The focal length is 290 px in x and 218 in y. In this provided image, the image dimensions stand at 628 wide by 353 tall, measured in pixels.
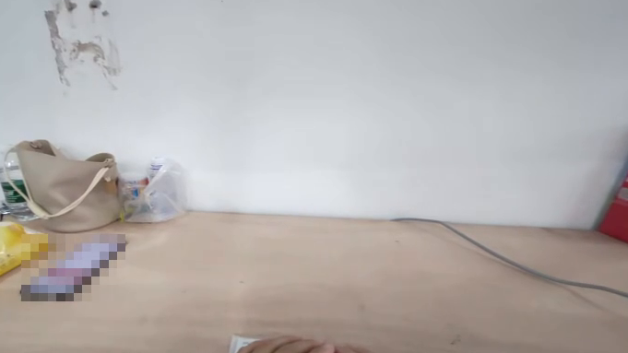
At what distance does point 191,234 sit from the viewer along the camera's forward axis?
53.6 centimetres

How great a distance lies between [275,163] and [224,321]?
0.60 metres

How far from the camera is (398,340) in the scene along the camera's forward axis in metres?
0.37

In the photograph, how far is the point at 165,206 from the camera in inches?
21.04

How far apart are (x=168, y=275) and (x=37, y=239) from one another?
0.26 metres

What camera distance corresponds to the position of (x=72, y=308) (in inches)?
12.45

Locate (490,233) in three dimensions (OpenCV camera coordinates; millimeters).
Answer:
(323, 144, 673)

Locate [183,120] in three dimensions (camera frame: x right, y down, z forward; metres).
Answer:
(-0.393, -0.225, 0.805)

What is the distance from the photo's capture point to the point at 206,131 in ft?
2.71

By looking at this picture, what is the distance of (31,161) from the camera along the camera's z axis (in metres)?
0.42

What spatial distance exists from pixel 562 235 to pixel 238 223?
616 millimetres

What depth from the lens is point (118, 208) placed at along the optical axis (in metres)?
0.54

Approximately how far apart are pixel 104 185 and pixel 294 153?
537mm

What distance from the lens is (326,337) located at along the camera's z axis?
355mm

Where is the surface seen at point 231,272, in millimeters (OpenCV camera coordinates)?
(-129, 197, 438)

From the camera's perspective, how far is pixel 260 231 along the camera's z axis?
58.2 centimetres
